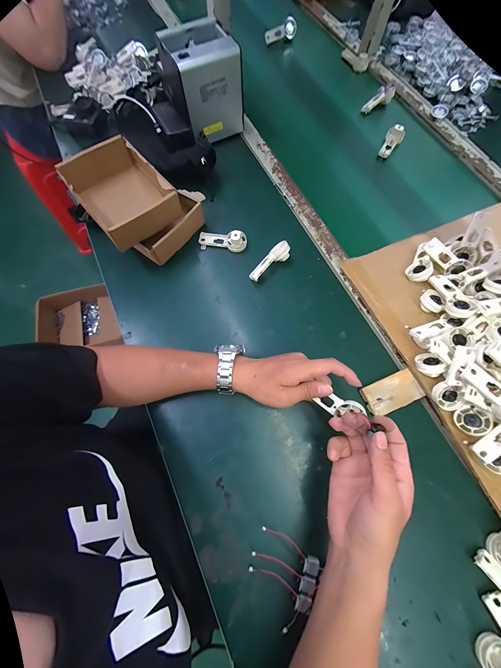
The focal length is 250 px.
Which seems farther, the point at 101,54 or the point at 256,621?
the point at 101,54

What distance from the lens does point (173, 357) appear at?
1.184 feet

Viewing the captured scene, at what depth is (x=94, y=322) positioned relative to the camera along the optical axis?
1.179 metres

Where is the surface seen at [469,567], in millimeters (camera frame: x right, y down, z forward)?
(291, 311, 328)

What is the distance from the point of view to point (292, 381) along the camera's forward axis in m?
0.318

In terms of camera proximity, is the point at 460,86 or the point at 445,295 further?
the point at 460,86

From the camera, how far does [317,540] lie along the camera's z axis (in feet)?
1.112

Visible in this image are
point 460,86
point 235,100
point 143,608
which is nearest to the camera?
point 143,608

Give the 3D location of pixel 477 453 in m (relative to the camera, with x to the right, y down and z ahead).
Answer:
(0.300, 0.158, 0.325)

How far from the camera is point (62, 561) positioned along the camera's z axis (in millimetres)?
182

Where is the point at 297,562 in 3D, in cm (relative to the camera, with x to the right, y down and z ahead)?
(6.2, 30.3, 32.8)

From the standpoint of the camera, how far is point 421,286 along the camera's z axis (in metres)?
0.437

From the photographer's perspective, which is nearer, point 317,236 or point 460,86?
point 317,236

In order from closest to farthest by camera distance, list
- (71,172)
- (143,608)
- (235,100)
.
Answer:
1. (143,608)
2. (71,172)
3. (235,100)

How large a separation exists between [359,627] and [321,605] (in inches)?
1.67

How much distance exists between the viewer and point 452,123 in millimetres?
622

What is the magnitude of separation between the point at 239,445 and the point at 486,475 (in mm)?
352

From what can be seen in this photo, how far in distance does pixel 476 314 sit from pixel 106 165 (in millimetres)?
697

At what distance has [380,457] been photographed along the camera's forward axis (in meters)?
0.254

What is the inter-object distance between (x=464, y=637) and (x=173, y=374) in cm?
49.6

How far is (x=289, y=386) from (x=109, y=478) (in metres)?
0.228

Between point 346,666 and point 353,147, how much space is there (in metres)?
0.875

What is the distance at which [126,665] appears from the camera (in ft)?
0.634
